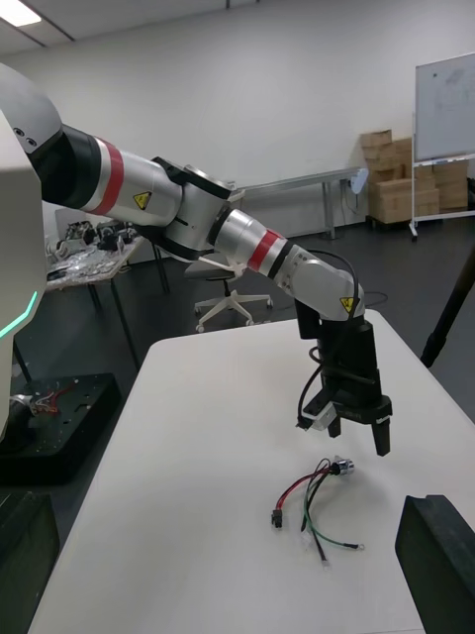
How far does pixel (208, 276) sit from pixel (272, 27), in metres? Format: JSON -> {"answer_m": 3.37}
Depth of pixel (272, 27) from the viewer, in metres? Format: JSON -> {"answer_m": 4.37}
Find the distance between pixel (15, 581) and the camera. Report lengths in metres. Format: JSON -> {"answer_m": 0.08}
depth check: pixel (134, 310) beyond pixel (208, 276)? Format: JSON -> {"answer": true}
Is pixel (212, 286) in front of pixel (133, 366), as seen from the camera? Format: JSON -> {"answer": false}
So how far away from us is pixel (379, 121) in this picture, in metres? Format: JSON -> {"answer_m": 4.73}
